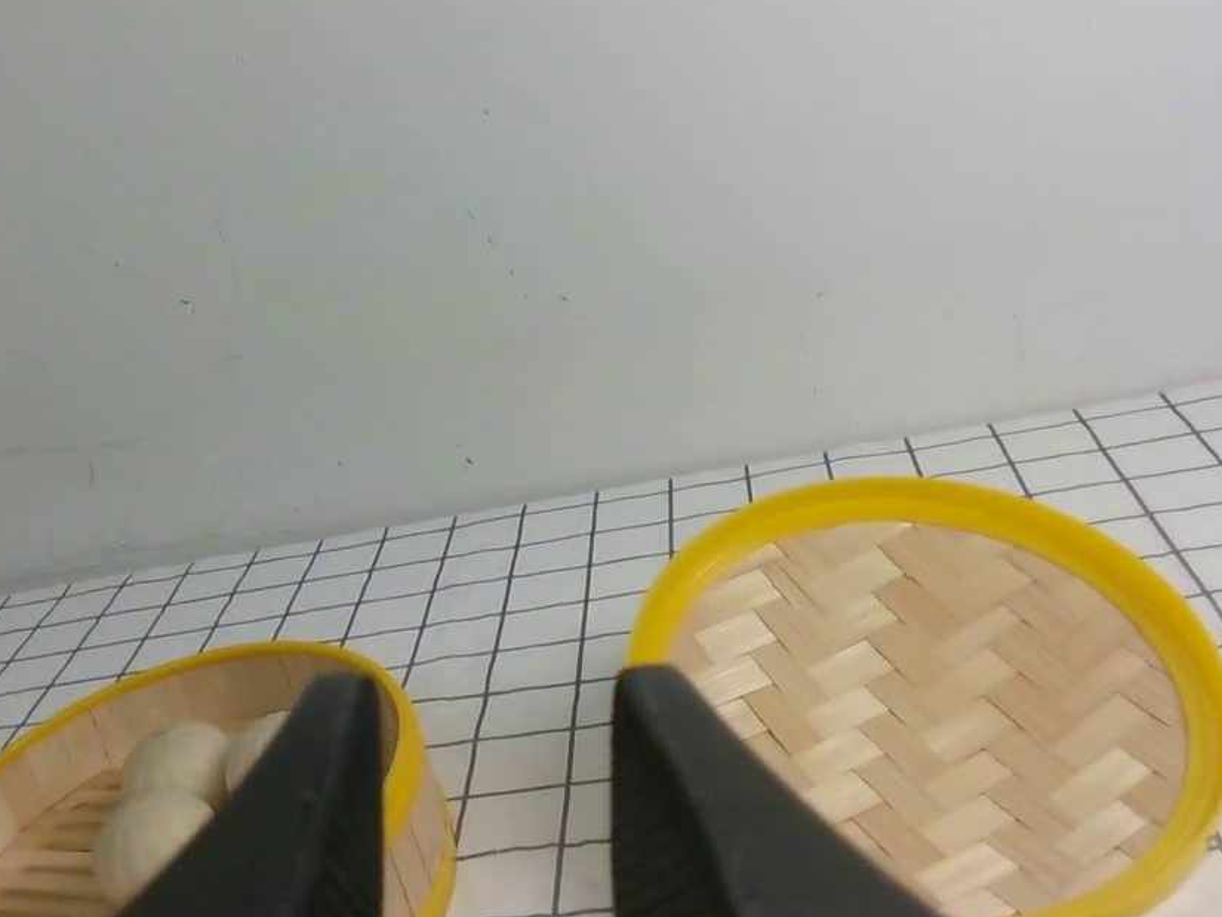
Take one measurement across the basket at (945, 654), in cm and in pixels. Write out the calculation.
Real size ~ 21.6 cm
Edge pixels: (750, 505), (1195, 861)
Apparent size = sqrt((1195 - 750)**2 + (861 - 505)**2) = 570 px
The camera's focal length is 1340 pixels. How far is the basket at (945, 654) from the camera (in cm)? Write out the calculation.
Distance from the camera = focal length * real size / apparent size = 1340 * 21.6 / 570 = 50.8 cm
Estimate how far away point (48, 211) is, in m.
0.84
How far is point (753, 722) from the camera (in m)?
0.54
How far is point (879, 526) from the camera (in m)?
0.59
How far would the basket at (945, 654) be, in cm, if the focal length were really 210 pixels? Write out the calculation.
Distance from the camera = focal length * real size / apparent size = 210 * 21.6 / 570 = 8.0 cm
